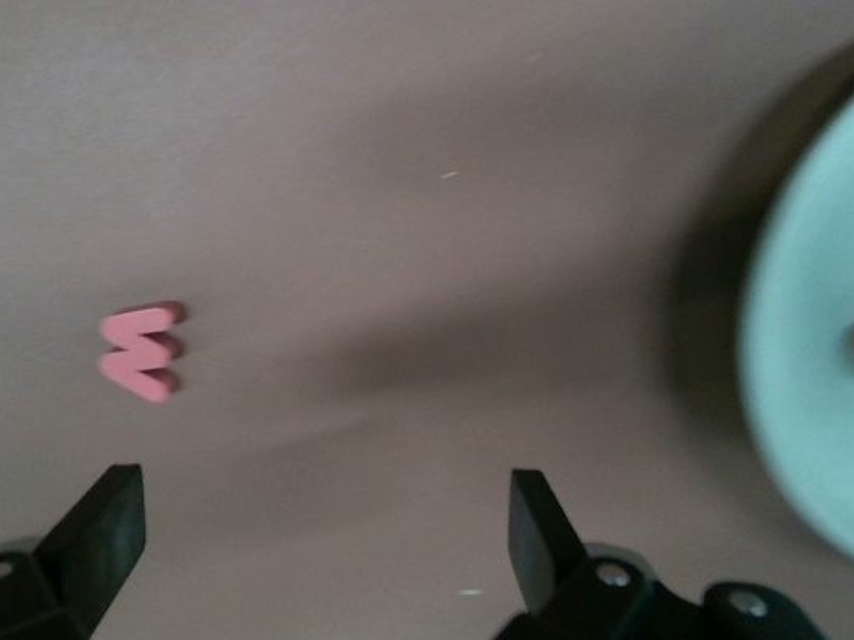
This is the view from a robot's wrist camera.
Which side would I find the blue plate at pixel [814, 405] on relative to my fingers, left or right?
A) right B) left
A)
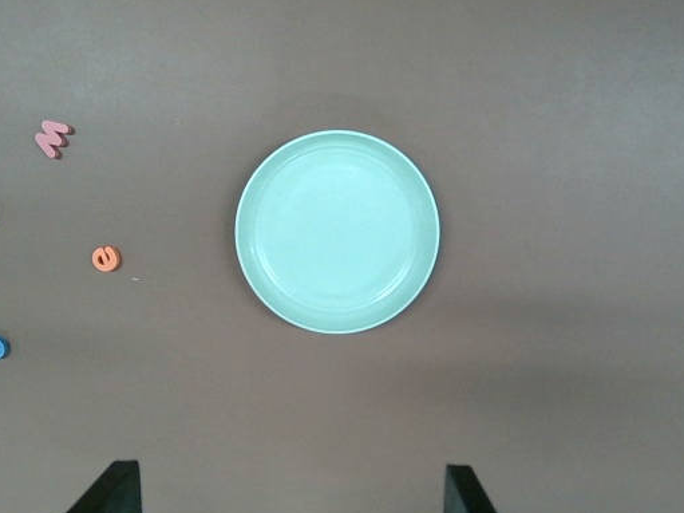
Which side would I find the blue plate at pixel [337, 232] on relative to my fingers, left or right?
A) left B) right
B)
